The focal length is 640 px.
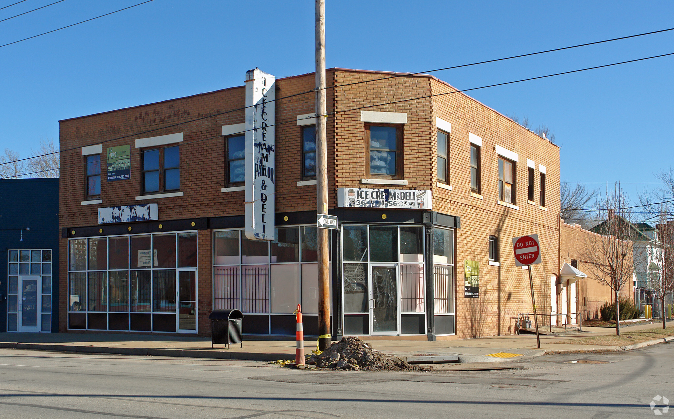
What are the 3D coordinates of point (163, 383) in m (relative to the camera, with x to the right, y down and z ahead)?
(-2.77, 2.79, 10.26)

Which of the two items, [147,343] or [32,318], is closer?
[147,343]

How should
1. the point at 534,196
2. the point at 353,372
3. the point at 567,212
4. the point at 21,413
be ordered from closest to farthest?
the point at 21,413 → the point at 353,372 → the point at 534,196 → the point at 567,212

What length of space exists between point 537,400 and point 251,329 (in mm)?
12147

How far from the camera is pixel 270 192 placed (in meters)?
19.0

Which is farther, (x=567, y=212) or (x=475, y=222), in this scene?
(x=567, y=212)

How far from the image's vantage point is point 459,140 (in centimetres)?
2036

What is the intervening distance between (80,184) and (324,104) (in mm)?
11728

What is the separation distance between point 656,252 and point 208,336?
26.5 m

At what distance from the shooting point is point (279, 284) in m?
19.2

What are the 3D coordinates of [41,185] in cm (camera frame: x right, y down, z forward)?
(-1097, -89, 2388)

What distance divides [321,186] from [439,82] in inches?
251

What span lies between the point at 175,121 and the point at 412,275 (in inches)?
365

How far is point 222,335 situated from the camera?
1612 centimetres

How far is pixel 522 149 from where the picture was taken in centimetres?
2466

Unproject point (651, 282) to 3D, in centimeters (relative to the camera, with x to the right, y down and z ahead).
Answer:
(1652, 386, 3372)

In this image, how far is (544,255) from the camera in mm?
26203

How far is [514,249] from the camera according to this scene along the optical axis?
17281 millimetres

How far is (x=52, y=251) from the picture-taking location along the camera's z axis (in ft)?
78.0

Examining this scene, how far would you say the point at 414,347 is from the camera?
16141 mm

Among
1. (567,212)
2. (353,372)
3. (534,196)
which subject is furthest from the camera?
(567,212)

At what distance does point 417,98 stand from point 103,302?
42.1ft

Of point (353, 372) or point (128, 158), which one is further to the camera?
point (128, 158)
